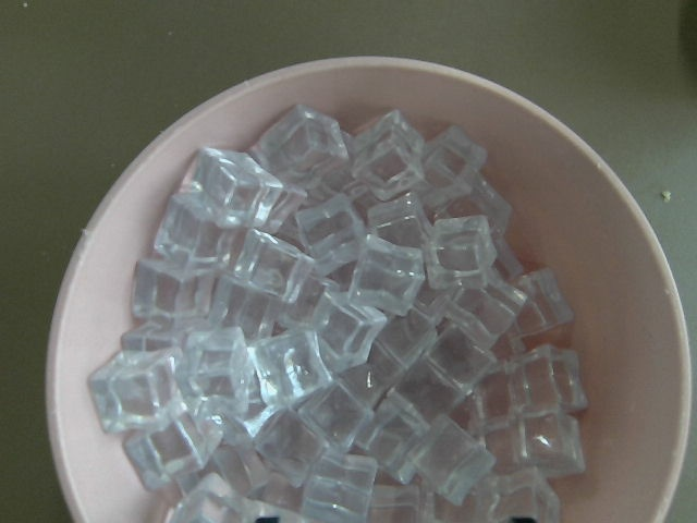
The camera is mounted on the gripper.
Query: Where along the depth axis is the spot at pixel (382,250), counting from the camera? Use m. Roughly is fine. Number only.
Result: 0.20
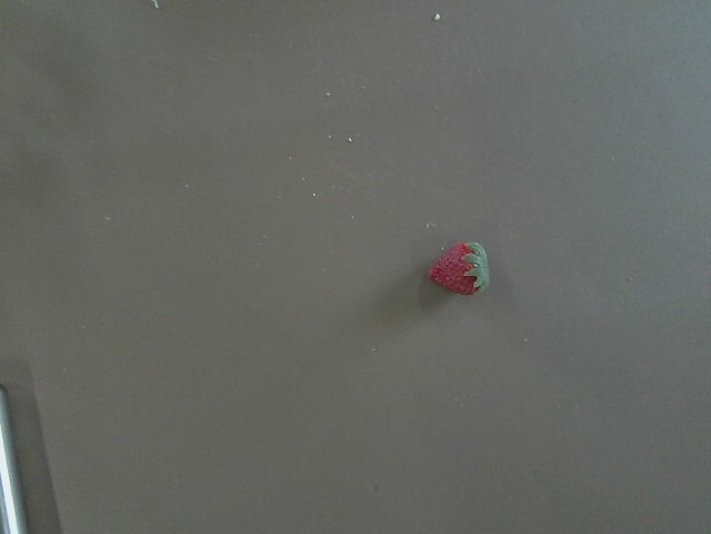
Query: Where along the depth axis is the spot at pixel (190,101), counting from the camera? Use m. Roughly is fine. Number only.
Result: 0.32
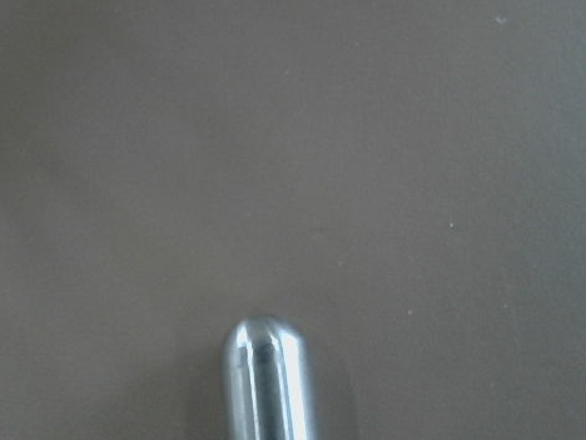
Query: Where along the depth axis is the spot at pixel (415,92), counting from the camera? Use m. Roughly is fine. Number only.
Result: 0.18
